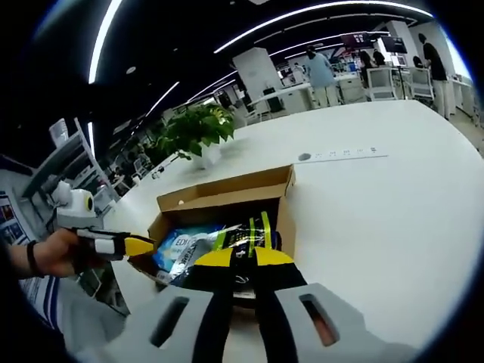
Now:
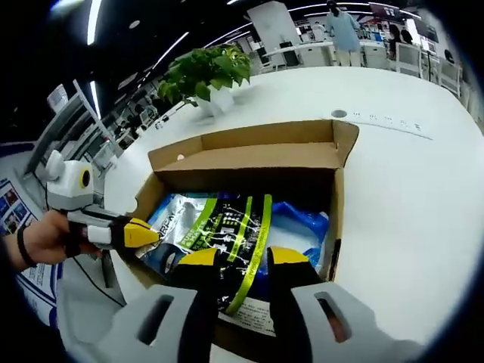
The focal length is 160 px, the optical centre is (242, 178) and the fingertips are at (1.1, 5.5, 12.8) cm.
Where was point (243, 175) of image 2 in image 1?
[226, 209]
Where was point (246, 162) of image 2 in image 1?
[228, 201]
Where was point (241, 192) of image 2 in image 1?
[226, 222]
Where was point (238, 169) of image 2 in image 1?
[222, 205]
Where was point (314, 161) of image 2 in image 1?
[269, 195]
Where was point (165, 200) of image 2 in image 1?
[171, 232]
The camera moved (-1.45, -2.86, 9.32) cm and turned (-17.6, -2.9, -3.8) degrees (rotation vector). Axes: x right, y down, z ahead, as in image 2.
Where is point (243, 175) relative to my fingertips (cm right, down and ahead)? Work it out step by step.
Same point in image 1: (226, 209)
Lens distortion: small
With the camera's turn undone = (226, 209) rotated by (17.6, 2.9, 3.8) degrees = (234, 159)
Parallax in y = 159 - 175 = -16 px
Pixels from centre = 159 - 178 = -19 px
Depth = (focal length * move down - pixels from centre * move ahead) / parallax = (160 * (-2.86) - (-19) * 9.32) / (-16) = (-457.6 - (-177.08)) / (-16) = -280.52 / (-16) = 17.5 cm
Right of the camera = (x - centre x) * depth / focal length = (243 - 242) * 17.5 / 160 = 0.1 cm
Down from the camera = (y - centre y) * depth / focal length = (175 - 178) * 17.5 / 160 = -0.3 cm
Offset = (right, down, depth) - fingertips = (0.1, -0.3, 17.5) - (1.1, 5.5, 12.8) = (-1.0, -5.8, 4.7) cm
Between the fingers? no
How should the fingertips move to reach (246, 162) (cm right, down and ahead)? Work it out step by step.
Same point in image 1: (228, 201)
Lens distortion: small
With the camera's turn undone = (228, 201) rotated by (17.6, 2.9, 3.8) degrees = (236, 151)
Parallax in y = 151 - 162 = -11 px
Pixels from centre = 151 - 178 = -27 px
Depth = (focal length * move down - pixels from centre * move ahead) / parallax = (160 * (-2.86) - (-27) * 9.32) / (-11) = (-457.6 - (-251.64)) / (-11) = -205.96 / (-11) = 18.7 cm
Right of the camera = (x - centre x) * depth / focal length = (246 - 242) * 18.7 / 160 = 0.5 cm
Down from the camera = (y - centre y) * depth / focal length = (162 - 178) * 18.7 / 160 = -1.9 cm
Offset = (right, down, depth) - fingertips = (0.5, -1.9, 18.7) - (1.1, 5.5, 12.8) = (-0.6, -7.4, 5.9) cm
Between the fingers? no
